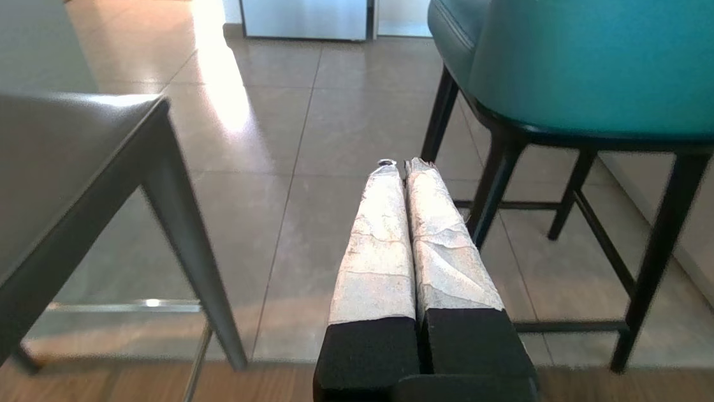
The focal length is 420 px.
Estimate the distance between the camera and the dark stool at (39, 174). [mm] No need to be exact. 328 millimeters
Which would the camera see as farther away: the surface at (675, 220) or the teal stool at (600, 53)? the surface at (675, 220)
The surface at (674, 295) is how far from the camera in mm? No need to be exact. 953 millimeters
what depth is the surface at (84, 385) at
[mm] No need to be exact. 775 millimeters
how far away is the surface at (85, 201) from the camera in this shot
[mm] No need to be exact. 318 millimeters
